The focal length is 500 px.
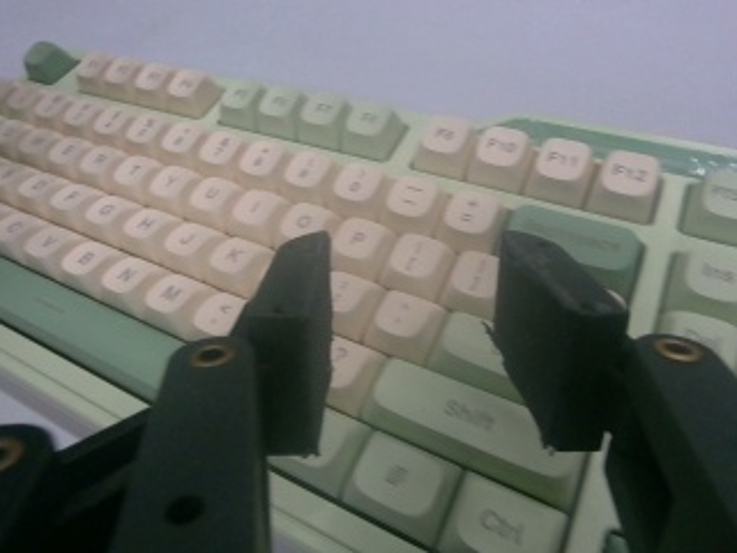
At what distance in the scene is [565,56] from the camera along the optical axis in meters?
0.251

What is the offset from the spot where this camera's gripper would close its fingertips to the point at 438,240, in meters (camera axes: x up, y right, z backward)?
(0.017, 0.009, -0.035)

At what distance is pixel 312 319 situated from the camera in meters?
0.074

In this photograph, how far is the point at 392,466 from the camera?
0.109 meters

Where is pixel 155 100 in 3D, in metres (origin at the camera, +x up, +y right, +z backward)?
(0.074, -0.090, -0.211)

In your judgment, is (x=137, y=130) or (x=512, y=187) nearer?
(x=512, y=187)

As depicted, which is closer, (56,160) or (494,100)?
(56,160)

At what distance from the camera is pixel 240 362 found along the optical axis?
0.227 feet

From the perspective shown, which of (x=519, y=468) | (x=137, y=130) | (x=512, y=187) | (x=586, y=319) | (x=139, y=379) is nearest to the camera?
(x=586, y=319)

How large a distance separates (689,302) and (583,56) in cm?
17.7

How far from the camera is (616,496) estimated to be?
7.2 centimetres

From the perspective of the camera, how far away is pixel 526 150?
5.99 inches

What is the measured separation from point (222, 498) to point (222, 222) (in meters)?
0.127

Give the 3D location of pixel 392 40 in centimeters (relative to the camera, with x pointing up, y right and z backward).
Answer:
(13.4, 1.4, -28.2)

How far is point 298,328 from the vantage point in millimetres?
71

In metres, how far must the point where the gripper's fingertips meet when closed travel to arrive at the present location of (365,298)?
0.027

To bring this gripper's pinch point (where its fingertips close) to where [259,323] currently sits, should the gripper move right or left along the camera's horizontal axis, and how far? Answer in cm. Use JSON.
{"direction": "left", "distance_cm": 2.7}

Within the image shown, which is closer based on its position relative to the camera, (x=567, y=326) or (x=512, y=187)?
(x=567, y=326)

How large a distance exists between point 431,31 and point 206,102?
0.479 feet

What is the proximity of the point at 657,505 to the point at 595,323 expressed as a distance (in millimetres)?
25

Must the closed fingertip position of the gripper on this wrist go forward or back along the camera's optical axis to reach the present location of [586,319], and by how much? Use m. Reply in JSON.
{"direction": "back", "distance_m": 0.039}

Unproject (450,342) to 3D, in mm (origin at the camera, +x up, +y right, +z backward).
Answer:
(-16, 20, -124)

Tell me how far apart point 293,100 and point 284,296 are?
0.130 m

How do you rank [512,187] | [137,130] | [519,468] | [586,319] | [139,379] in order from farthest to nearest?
[137,130], [512,187], [139,379], [519,468], [586,319]

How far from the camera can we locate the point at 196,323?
139 mm

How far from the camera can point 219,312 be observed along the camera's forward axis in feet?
0.461

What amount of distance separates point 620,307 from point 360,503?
69 mm
